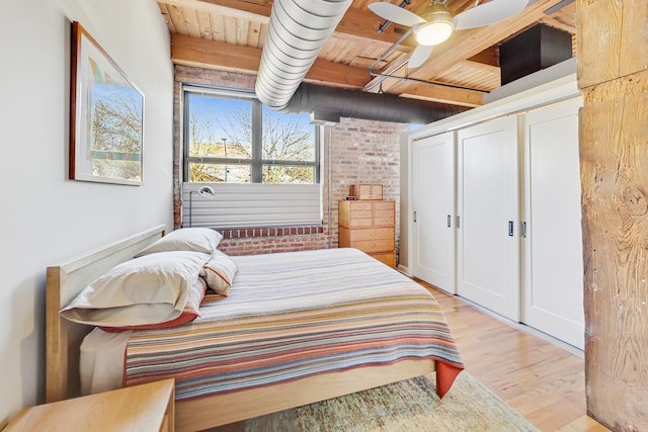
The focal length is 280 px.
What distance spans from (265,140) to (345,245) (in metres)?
1.96

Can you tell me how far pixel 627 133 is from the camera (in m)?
0.87

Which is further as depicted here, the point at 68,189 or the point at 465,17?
the point at 465,17

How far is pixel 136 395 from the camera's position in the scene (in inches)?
40.5

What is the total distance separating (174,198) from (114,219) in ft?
6.56

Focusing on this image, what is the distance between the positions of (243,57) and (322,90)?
3.42ft

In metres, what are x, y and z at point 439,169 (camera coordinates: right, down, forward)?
(1.49, -0.60, 3.56)

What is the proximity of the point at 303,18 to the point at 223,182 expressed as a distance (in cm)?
259

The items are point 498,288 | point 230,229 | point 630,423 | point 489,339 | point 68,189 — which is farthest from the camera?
point 230,229

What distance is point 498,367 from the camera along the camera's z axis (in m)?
2.00

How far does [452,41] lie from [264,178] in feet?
9.12

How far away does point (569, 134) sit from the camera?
2215mm

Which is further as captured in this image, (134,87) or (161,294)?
(134,87)

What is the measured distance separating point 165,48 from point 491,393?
4.17 m

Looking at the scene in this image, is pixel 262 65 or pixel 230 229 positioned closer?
pixel 262 65

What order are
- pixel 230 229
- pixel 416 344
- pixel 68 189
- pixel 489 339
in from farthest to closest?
pixel 230 229 → pixel 489 339 → pixel 416 344 → pixel 68 189

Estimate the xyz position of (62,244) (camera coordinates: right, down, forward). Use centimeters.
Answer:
(-114, 12, 120)

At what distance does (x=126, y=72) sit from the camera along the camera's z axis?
1.86 m

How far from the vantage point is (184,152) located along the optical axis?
3764 mm

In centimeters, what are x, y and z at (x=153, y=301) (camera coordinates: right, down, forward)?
(-76, 38, 124)

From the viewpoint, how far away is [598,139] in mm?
949

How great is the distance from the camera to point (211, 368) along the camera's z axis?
1242mm

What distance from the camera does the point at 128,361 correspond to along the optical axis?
1160mm
